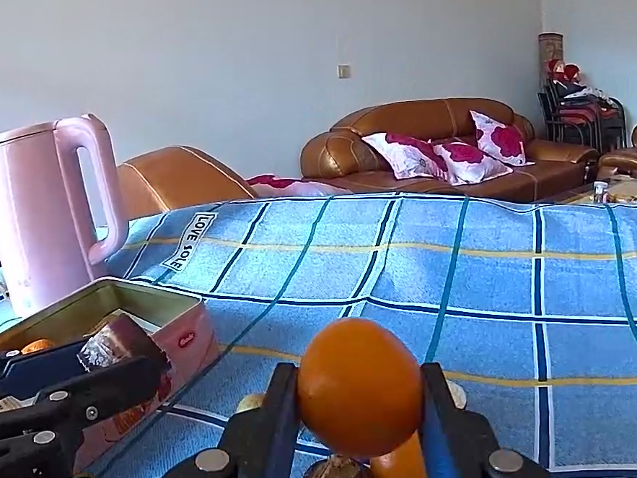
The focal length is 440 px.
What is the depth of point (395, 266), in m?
0.404
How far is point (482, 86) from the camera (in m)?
3.488
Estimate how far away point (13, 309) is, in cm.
42.7
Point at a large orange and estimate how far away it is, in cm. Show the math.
Location: (358, 380)
Edge pixels: (311, 341), (407, 437)
Apparent size = sqrt((407 - 311)^2 + (437 - 341)^2) = 136 px
Real size: about 3.5 cm
Distance = focal length * real size / apparent size = 440 * 3.5 / 136 = 11.3 cm
